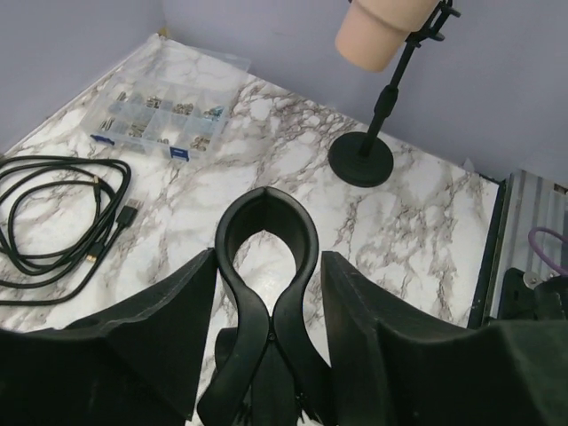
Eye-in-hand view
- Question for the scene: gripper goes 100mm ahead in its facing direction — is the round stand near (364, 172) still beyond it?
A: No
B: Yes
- B: Yes
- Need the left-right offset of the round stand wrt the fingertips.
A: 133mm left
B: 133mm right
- B: 133mm right
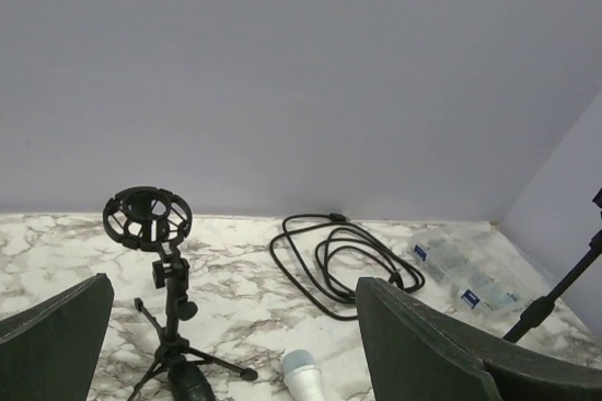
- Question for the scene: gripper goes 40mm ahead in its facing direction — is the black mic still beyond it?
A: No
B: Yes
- B: Yes
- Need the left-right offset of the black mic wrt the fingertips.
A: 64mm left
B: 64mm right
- A: 64mm left
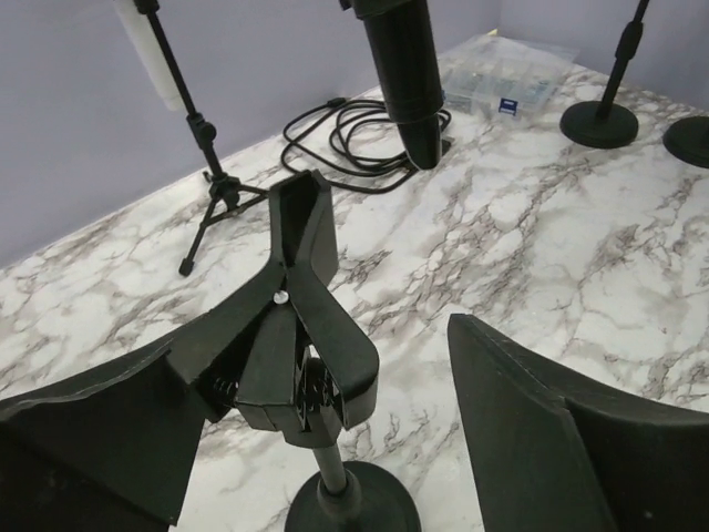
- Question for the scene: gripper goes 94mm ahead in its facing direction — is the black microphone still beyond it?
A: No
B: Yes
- B: Yes
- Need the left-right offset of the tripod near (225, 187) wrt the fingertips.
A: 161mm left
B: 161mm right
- A: 161mm left
